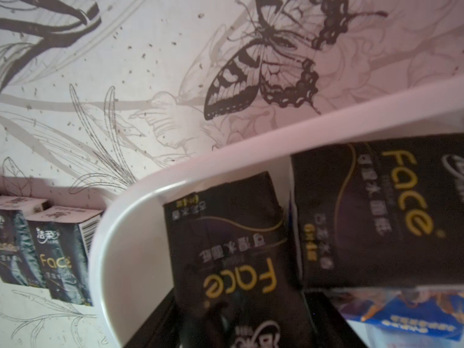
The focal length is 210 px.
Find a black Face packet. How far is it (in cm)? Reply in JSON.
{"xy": [244, 314], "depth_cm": 6.7}
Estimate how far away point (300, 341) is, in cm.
6.4
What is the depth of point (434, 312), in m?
0.081
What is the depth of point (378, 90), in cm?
9.5
